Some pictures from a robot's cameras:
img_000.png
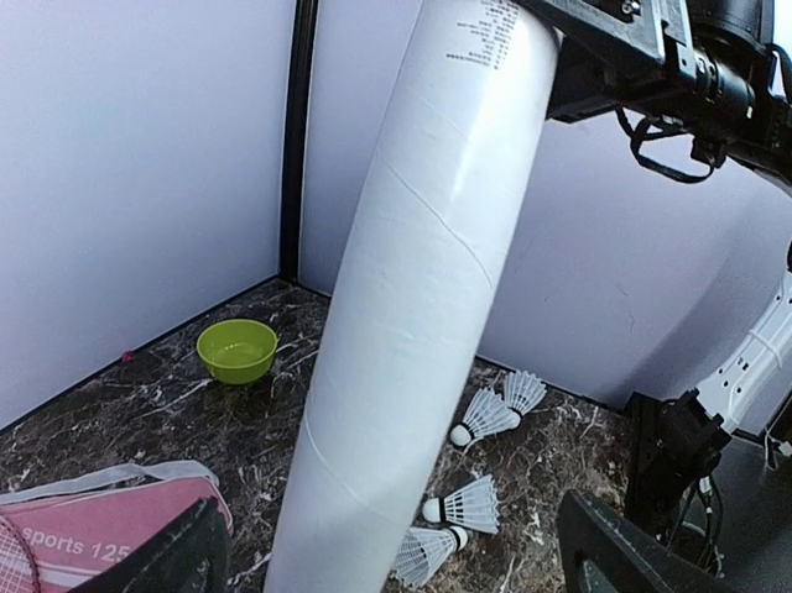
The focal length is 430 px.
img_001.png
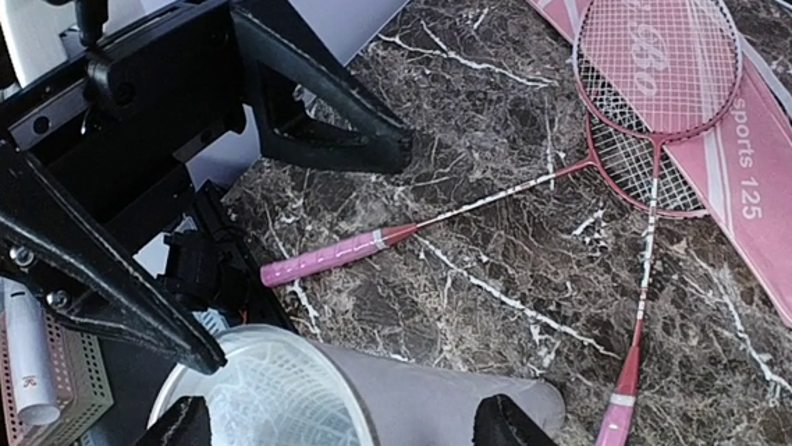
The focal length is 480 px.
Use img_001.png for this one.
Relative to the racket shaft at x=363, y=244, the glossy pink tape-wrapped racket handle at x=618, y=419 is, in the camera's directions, 210 millimetres to the right, 129 millimetres down and 214 millimetres back.
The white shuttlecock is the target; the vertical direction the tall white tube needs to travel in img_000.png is down.
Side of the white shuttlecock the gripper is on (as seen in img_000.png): left
